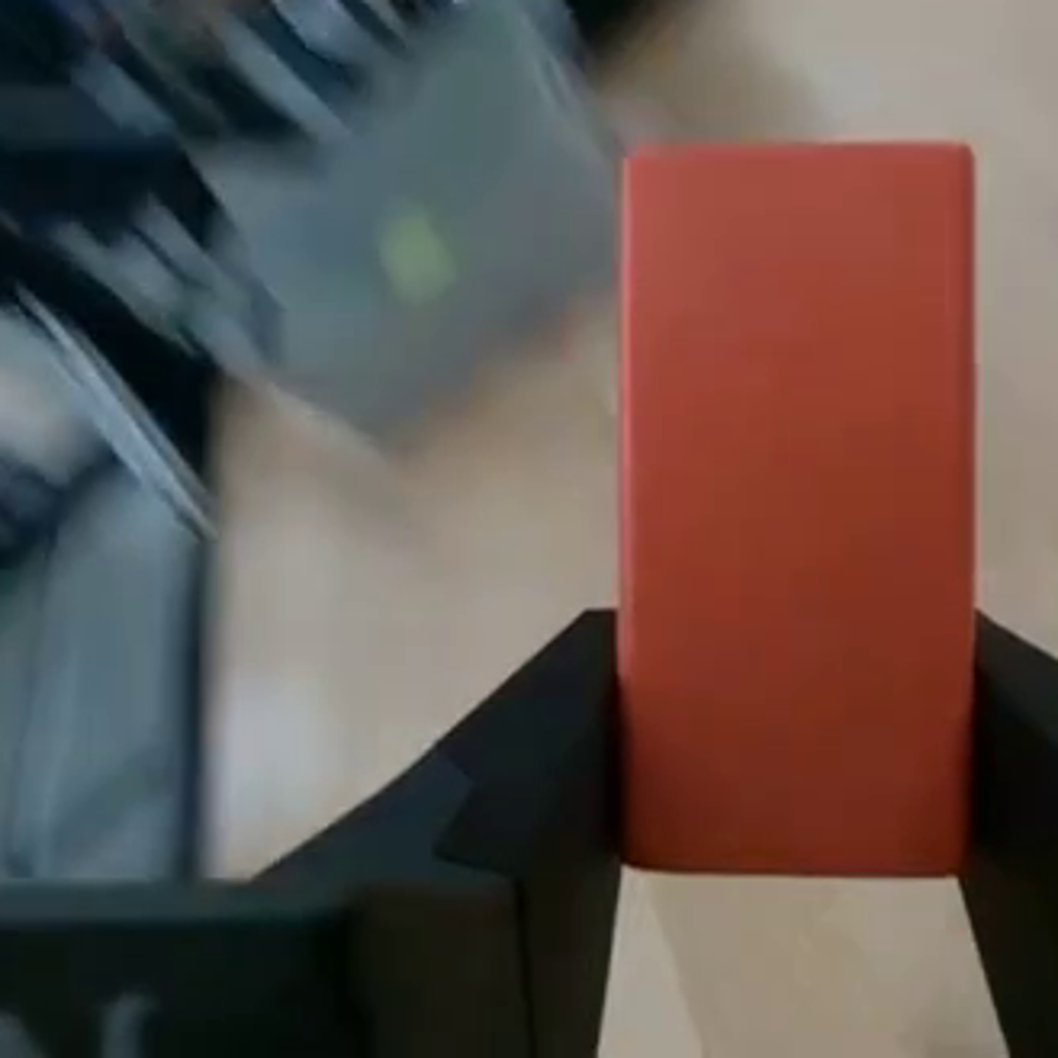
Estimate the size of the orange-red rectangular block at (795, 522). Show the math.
True size ≈ 6.0 cm
Edges: (795, 146), (795, 873)
Size in pixels = 873 - 146 = 727 px
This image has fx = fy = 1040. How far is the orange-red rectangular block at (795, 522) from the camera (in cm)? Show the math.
Distance = focal length · true size / size in pixels = 1040 · 6.0 / 727 = 8.6 cm
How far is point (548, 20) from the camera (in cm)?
57.8
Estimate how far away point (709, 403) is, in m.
0.086
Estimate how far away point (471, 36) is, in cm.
49.7
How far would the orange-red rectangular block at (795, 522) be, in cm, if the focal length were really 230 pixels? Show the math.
Distance = focal length · true size / size in pixels = 230 · 6.0 / 727 = 1.9 cm
